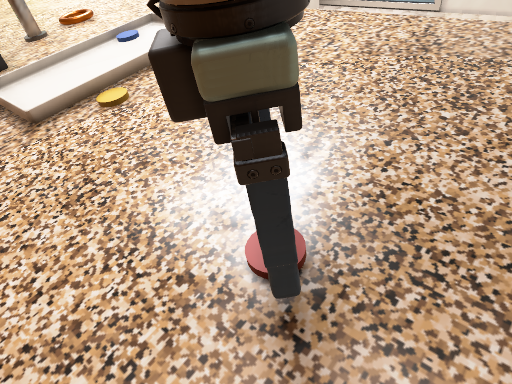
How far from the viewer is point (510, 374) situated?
179mm

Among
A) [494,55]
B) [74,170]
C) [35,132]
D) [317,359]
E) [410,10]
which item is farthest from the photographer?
[410,10]

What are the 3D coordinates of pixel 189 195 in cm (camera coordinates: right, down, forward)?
(-6.1, 0.3, 32.2)

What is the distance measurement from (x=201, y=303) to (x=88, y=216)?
0.15 meters

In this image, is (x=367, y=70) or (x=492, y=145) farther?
(x=367, y=70)

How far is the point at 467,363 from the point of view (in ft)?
0.61

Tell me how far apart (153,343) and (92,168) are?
0.23 m

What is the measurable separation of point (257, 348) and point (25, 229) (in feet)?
0.81

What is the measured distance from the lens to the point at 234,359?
0.21 m

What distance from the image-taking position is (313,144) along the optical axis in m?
0.35

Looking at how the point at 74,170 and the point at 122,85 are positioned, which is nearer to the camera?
the point at 74,170

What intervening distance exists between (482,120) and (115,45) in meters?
0.64

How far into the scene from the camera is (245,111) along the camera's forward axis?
142 millimetres

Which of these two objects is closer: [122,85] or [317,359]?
[317,359]

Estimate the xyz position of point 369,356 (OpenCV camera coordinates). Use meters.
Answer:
(0.063, 0.091, 0.195)

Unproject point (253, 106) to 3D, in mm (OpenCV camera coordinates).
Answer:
(-1, -34, 141)

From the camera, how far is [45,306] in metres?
0.26

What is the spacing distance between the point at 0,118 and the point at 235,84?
537 mm

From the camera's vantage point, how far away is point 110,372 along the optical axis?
21.2cm

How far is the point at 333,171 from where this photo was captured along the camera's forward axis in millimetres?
315

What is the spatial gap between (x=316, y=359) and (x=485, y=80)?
361 mm

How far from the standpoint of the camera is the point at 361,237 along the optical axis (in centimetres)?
25.6

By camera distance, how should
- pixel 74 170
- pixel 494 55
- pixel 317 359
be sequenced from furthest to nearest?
pixel 494 55
pixel 74 170
pixel 317 359
